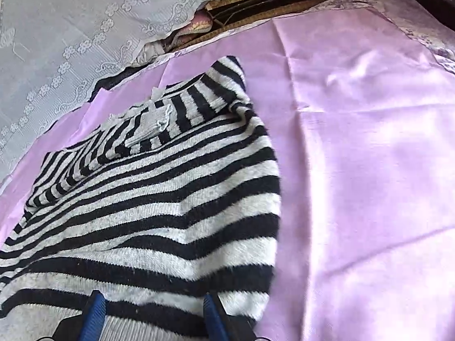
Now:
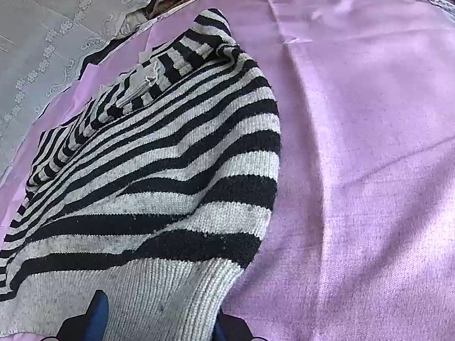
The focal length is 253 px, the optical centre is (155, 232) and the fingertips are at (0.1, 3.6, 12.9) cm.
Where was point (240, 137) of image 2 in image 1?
[242, 217]
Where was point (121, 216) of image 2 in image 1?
[121, 268]
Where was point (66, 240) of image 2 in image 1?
[65, 279]
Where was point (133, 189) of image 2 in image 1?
[136, 243]
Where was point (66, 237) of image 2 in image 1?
[65, 276]
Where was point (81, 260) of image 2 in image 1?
[77, 301]
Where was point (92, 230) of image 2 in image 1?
[91, 275]
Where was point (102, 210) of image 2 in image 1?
[103, 258]
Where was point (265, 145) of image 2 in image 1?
[265, 231]
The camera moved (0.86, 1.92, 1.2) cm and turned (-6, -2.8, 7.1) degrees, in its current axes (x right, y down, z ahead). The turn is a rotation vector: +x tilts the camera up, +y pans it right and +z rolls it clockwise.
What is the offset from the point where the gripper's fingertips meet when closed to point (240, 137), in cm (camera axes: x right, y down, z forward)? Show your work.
In image 1: (242, 217)
Lens distortion: too large to triangulate
Estimated depth ≈ 12.6 cm
Right of the camera ≈ 4.7 cm
Down from the camera ≈ -5.2 cm
From the fingertips = (right, down, depth) − fingertips = (4.7, -5.2, 12.6) − (0.1, 3.6, 12.9) = (4.6, -8.8, -0.3) cm
Between the fingers? no
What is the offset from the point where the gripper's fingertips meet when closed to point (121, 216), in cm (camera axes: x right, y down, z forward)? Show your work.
In image 1: (121, 268)
Lens distortion: small
Corrected for the turn = (121, 268) rotated by (6, 2.8, -7.1) degrees = (137, 244)
Shift in y = 244 − 216 = 28 px
Pixels from centre = 244 − 232 = 12 px
Depth = (focal length × move down − pixels from centre × move ahead) ÷ shift = (253 × 1.92 − 12 × 1.2) ÷ 28 = (485.76 − 14.4) ÷ 28 = 471.36 ÷ 28 = 16.8 cm
Right of the camera = (x − centre x) × depth ÷ focal length = (121 − 155) × 16.8 ÷ 253 = -2.3 cm
Down from the camera = (y − centre y) × depth ÷ focal length = (216 − 232) × 16.8 ÷ 253 = -1.1 cm
From the fingertips = (right, down, depth) − fingertips = (-2.3, -1.1, 16.8) − (0.1, 3.6, 12.9) = (-2.4, -4.7, 3.9) cm
Between the fingers? no
